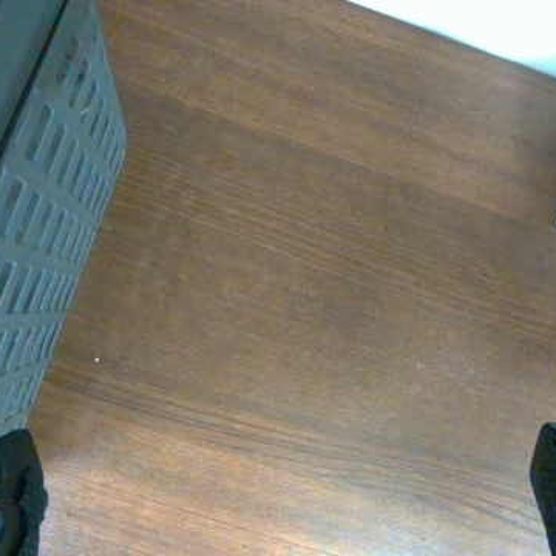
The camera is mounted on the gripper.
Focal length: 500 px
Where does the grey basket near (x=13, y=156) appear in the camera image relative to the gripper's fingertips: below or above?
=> above
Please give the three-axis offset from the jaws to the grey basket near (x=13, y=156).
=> left by 11.1 cm, up by 2.9 cm and forward by 12.9 cm
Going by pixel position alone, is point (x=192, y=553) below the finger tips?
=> yes
